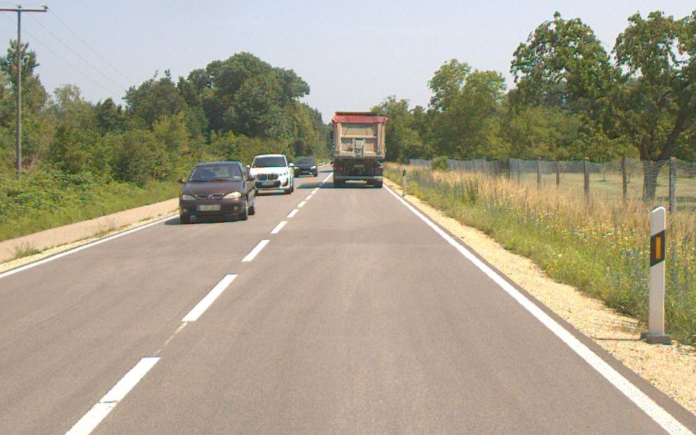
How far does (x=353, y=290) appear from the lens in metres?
12.9

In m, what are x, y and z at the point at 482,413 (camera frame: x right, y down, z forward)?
(0.82, 1.14, 6.86)

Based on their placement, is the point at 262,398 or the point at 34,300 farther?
the point at 34,300

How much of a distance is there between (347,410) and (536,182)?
28342 millimetres

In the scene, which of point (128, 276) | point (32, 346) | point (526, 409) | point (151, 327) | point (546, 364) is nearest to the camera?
point (526, 409)

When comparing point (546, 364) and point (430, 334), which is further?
point (430, 334)

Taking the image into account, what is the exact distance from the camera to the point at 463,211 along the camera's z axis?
30193 millimetres

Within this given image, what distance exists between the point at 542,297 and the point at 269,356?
482 centimetres

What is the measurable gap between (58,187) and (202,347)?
30.1 metres

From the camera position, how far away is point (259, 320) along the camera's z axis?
10.6m

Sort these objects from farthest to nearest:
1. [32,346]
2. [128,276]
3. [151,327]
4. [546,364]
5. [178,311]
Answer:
[128,276] > [178,311] > [151,327] > [32,346] > [546,364]

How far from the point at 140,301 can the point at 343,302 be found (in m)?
2.26

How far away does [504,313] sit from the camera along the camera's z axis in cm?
1103

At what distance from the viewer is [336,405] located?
697cm

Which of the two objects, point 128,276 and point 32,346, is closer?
point 32,346

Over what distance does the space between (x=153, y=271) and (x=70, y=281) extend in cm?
127

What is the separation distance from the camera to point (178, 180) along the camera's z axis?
6139 centimetres

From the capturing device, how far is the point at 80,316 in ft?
36.7

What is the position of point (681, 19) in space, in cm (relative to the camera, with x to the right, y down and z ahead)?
(1270, -717, 4171)

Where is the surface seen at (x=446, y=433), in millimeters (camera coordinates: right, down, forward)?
(555, 1154, 6302)

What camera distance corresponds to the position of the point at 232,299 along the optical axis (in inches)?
477

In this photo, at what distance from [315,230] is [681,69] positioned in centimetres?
2379

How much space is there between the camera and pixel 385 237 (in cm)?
2117
